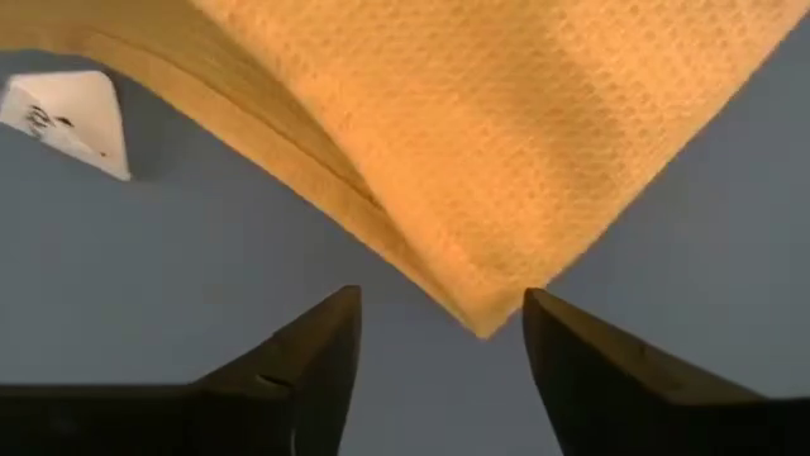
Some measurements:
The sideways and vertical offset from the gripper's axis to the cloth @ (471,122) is 0.8 cm to the right and 4.4 cm up.
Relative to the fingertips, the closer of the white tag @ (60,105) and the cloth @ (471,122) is the cloth.
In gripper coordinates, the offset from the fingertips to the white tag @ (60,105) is 12.0 cm to the left, 4.7 cm up and 3.8 cm forward.
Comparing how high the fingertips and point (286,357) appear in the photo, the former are higher.
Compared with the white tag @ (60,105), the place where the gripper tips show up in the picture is lower.
